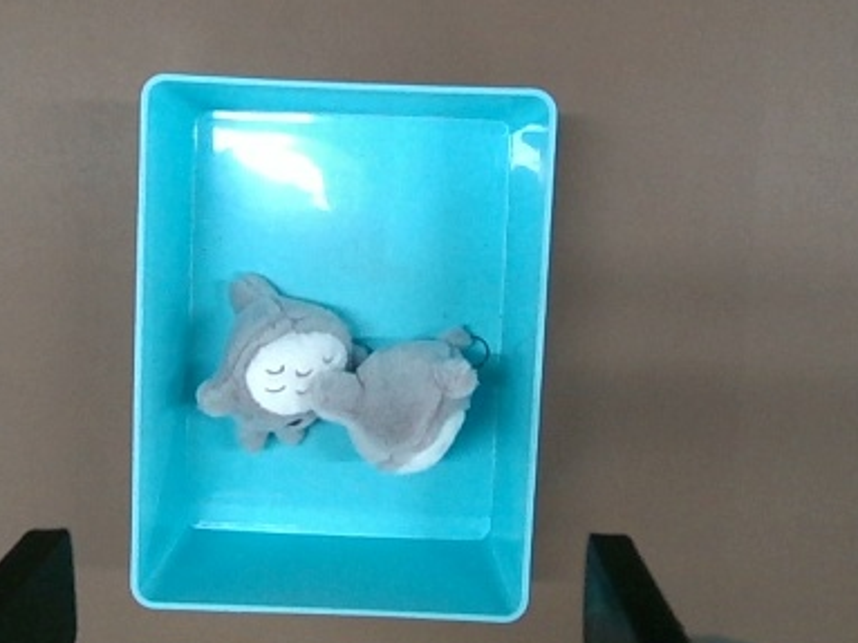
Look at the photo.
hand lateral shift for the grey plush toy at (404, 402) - Right 2.2 cm
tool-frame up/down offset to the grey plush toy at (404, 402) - Down 6.0 cm
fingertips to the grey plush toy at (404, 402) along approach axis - 36.7 cm
